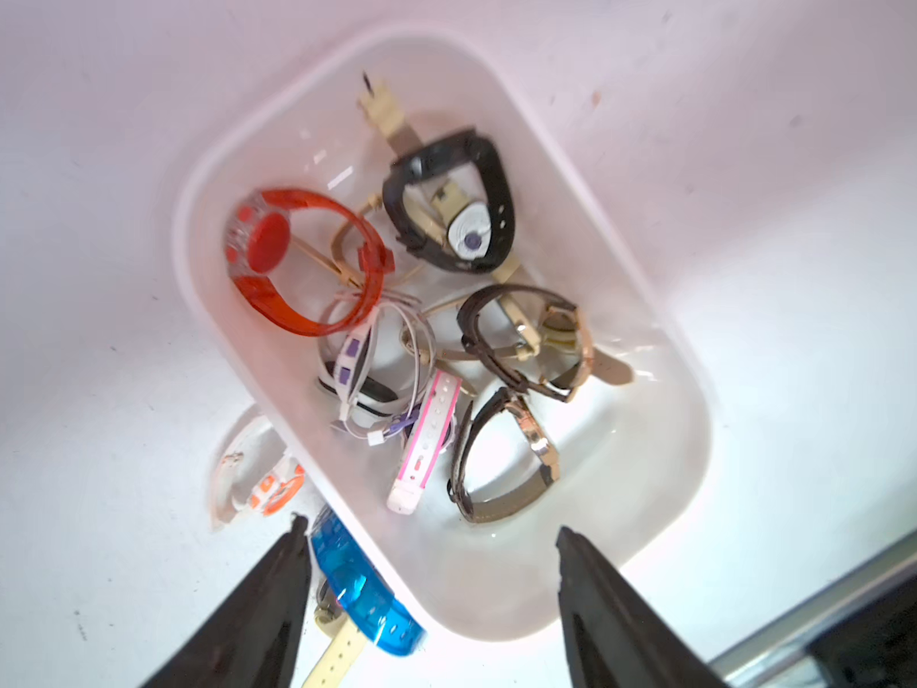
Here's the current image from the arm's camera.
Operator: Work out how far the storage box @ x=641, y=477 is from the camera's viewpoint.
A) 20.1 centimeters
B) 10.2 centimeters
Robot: A
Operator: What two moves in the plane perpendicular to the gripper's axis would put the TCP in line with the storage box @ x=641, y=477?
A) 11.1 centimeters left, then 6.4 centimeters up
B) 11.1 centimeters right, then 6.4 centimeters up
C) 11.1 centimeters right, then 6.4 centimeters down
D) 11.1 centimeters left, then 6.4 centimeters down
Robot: C
